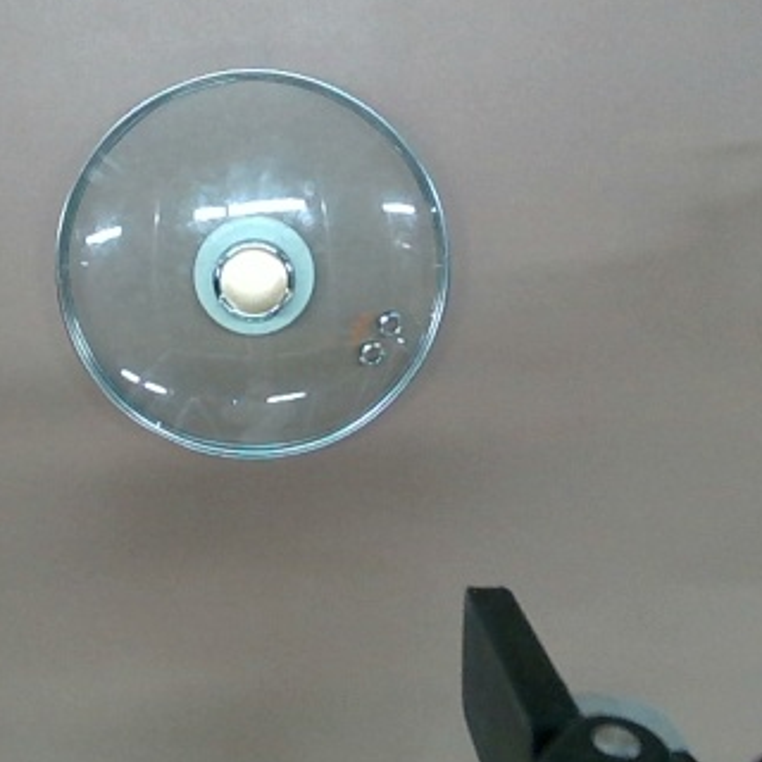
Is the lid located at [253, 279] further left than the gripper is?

no

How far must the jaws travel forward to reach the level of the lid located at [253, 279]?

about 34.6 cm

